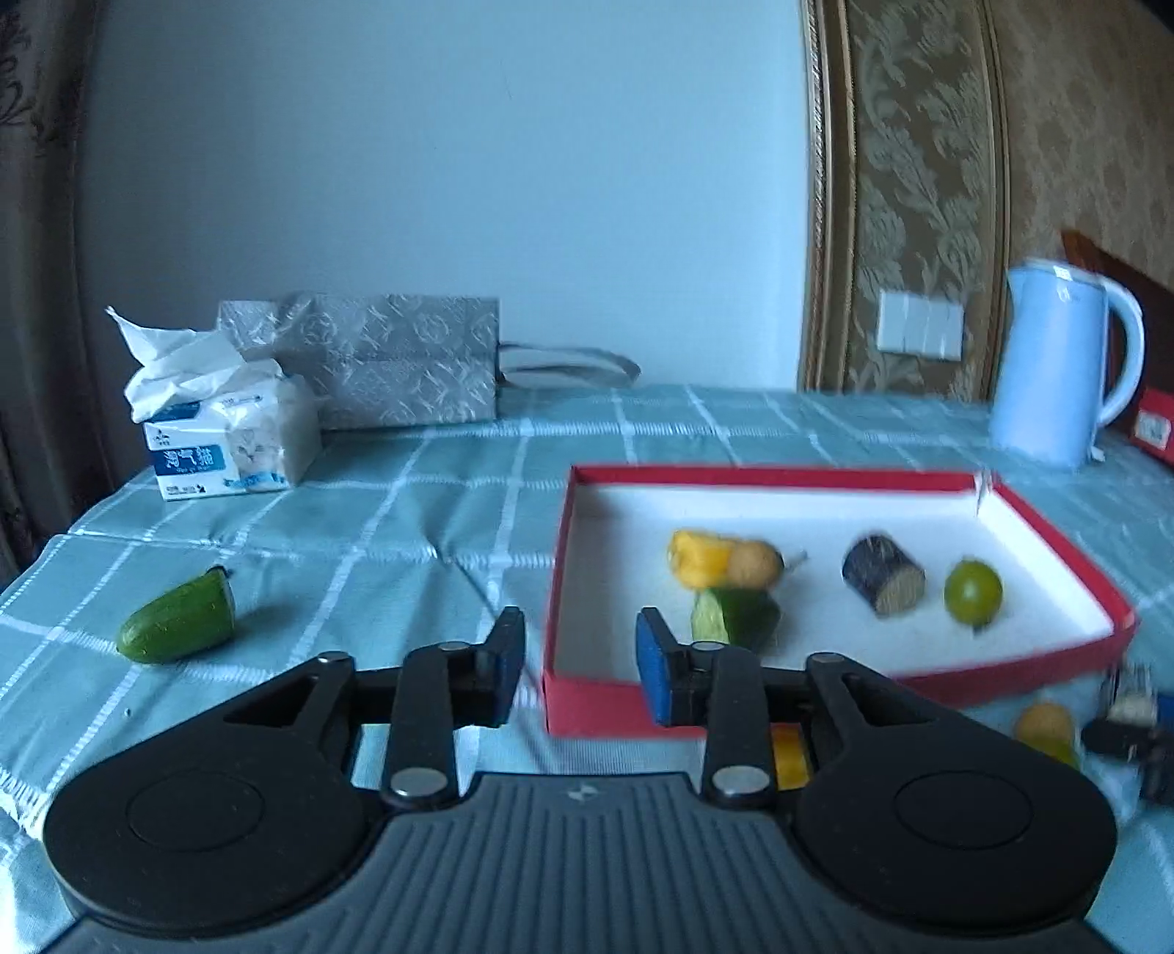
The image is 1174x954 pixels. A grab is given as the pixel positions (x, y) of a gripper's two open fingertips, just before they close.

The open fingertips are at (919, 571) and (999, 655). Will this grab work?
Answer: Yes

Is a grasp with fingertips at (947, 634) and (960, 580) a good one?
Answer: Yes

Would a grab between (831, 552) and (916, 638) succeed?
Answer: Yes

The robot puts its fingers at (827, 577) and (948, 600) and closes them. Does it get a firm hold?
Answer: No

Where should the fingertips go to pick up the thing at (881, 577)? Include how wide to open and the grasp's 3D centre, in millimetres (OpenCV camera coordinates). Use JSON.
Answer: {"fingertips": [[822, 572], [936, 610]], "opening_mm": 69, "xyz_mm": [157, 54, 257]}

